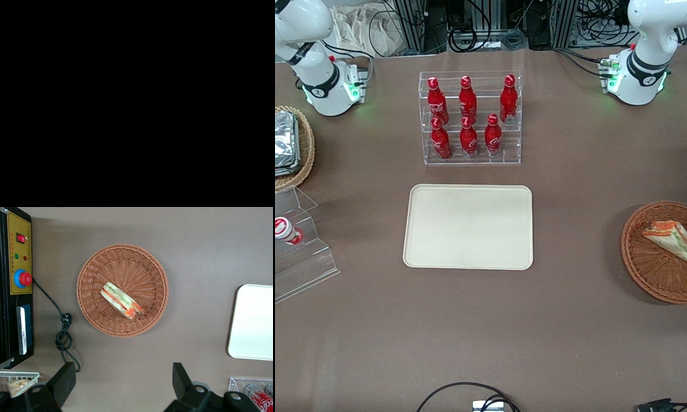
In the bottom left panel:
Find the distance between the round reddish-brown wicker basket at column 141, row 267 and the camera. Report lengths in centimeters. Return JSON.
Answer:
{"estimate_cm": 55.4}
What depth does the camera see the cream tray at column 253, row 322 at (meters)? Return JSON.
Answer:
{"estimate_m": 0.579}
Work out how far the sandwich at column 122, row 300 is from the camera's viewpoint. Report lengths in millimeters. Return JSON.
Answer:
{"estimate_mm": 479}
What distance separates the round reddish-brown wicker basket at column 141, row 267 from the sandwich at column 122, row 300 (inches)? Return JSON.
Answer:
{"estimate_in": 5.9}
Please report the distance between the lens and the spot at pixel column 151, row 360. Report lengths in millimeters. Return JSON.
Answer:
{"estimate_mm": 615}
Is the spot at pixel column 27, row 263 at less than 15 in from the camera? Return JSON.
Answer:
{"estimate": false}
